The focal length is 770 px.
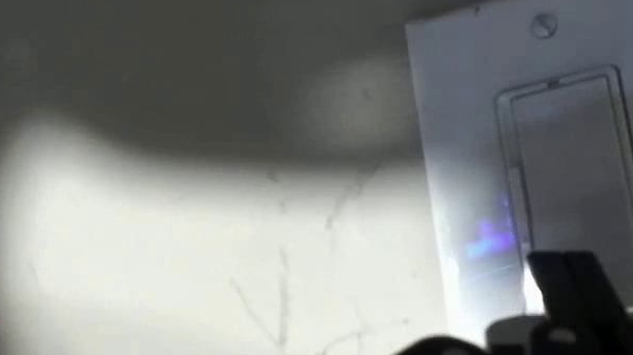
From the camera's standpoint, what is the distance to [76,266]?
0.269 metres

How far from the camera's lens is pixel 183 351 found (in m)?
0.246

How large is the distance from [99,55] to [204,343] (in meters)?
0.103

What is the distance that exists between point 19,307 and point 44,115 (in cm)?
6.6

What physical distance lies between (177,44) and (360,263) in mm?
94

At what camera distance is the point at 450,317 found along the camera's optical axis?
207 mm

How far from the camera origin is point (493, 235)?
0.203 metres

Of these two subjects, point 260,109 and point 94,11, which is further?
point 94,11

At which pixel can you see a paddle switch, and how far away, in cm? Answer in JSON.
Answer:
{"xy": [576, 170], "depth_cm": 19.4}

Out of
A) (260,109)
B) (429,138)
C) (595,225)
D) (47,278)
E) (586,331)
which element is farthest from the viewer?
(47,278)

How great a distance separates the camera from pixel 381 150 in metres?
0.222

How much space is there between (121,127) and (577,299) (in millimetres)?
173

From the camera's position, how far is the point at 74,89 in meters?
0.276

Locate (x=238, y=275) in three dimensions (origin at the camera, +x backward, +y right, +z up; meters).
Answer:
(-0.240, -0.023, -0.030)

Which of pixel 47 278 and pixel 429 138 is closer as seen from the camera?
pixel 429 138

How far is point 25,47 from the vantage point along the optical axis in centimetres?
28.7

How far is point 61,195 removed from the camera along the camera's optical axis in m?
0.274

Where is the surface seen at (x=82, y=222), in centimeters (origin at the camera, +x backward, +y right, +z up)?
(-26.9, -7.6, -1.5)
